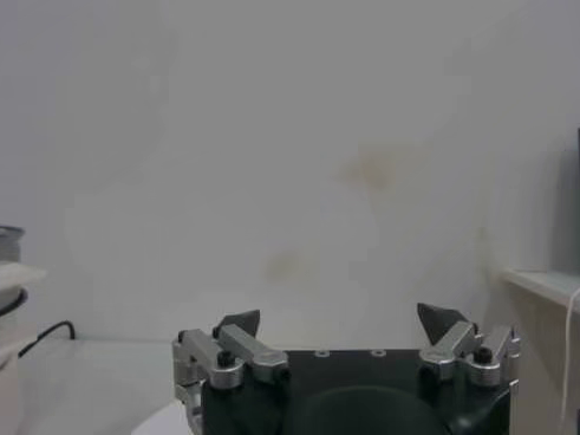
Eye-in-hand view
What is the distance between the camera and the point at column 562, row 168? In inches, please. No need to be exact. approximately 25 inches
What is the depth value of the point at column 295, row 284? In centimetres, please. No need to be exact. approximately 68 centimetres
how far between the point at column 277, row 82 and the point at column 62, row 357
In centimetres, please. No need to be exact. approximately 56 centimetres
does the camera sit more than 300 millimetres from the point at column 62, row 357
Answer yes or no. yes
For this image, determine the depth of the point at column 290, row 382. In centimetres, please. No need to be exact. approximately 15 centimetres
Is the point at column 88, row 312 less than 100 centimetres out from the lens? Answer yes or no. yes
